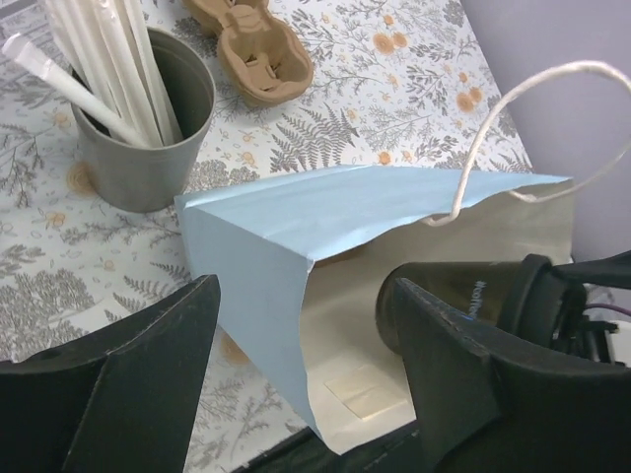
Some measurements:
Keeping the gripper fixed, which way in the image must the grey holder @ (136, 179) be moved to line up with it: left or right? right
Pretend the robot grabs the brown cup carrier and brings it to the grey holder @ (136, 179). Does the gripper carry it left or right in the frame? left
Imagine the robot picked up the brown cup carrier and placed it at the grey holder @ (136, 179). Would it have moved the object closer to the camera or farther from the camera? closer
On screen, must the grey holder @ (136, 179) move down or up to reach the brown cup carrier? up
